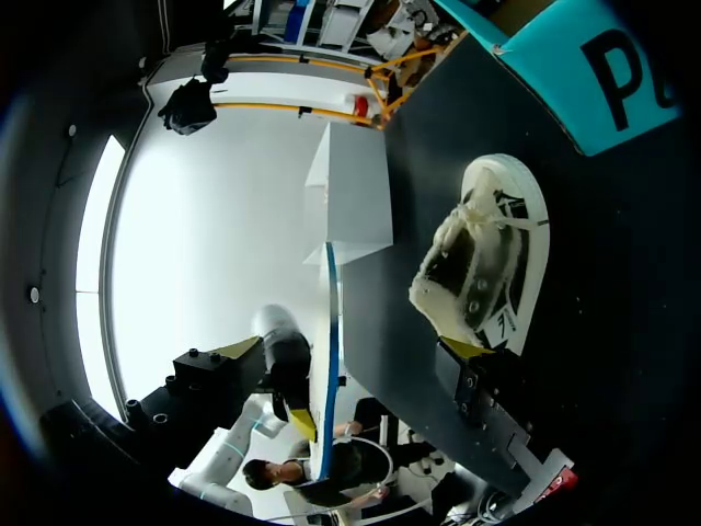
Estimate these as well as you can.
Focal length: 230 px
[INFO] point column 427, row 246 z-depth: 366 millimeters.
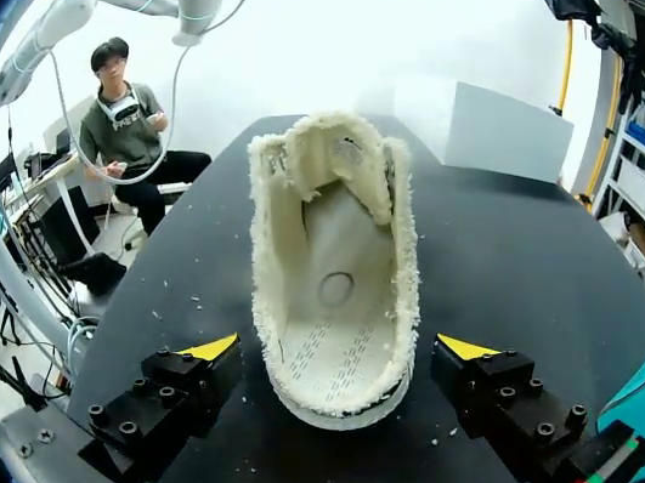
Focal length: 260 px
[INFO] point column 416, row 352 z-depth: 139 millimeters.
